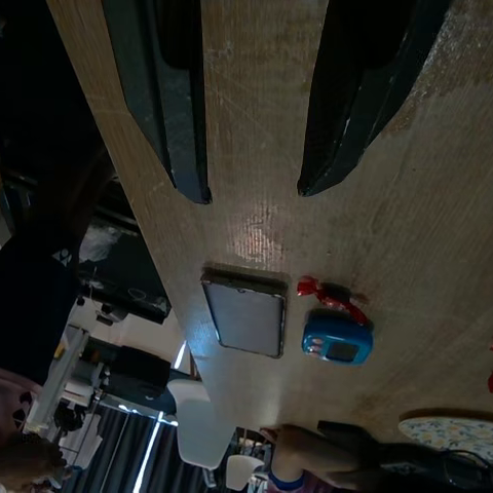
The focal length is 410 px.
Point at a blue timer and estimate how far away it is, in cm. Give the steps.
Pixel: (336, 339)
Edge pixels: (304, 330), (372, 349)
Size in the image = √((372 − 304)² + (349 − 330)²) = 71 px
Real size ≈ 5.9 cm
Distance from the camera = focal length × real size / size in the image = 410 × 5.9 / 71 = 34.1 cm
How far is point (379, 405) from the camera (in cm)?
54.4
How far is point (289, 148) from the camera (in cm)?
20.7
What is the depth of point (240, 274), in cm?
33.4
